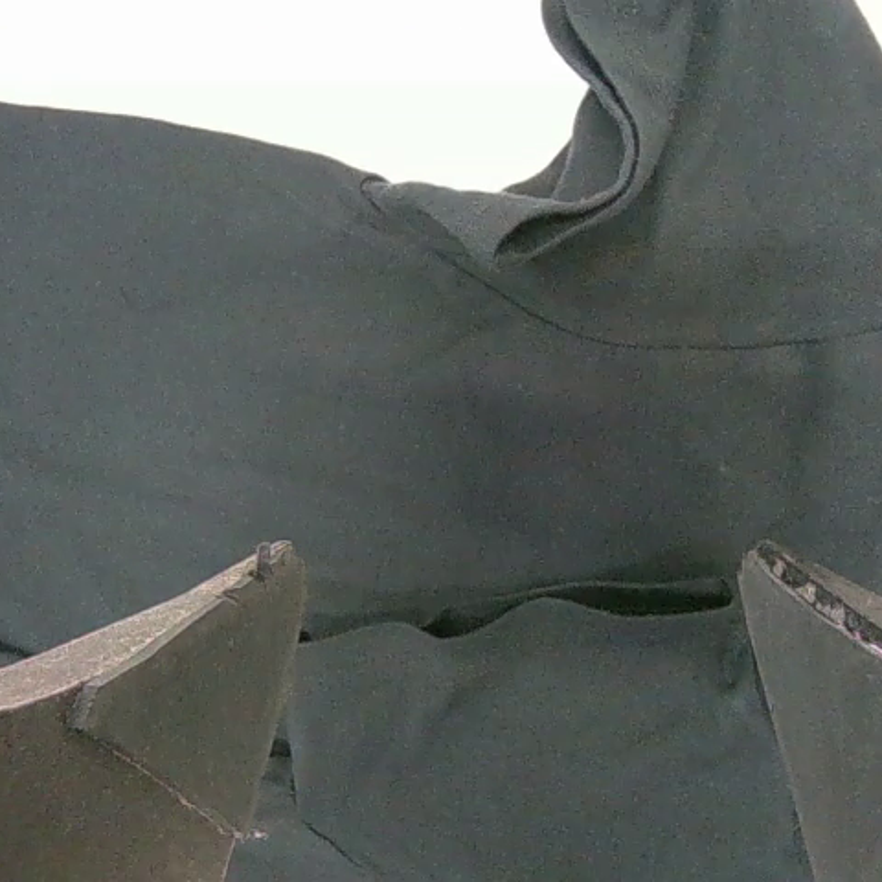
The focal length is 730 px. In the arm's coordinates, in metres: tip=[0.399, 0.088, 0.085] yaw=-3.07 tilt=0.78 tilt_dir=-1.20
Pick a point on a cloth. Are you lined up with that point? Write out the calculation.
Cloth: pixel (524, 412)
Going straight down, the gripper lands at: (598, 494)
Gap right in the image ≈ -0.026 m
Gap up in the image ≈ 0.027 m
Image right, in the arm's axes = (cos(yaw), sin(yaw)) = (cos(-3.07), sin(-3.07)) = (-0.997, -0.072)
Image up, in the arm's axes = (-sin(yaw), cos(yaw)) = (0.072, -0.997)
Move = gap right · image right + gap up · image up = -0.026 · (-0.997, -0.072) + 0.027 · (0.072, -0.997) = (0.028, -0.025) m
Target = tip + move = (0.399, 0.088) + (0.028, -0.025) = (0.427, 0.063) m
Length of the move = √(0.028² + (-0.025)²) = 0.038 m
Lined up (within 0.02 m)? 0.038 ≥ 0.02, so no
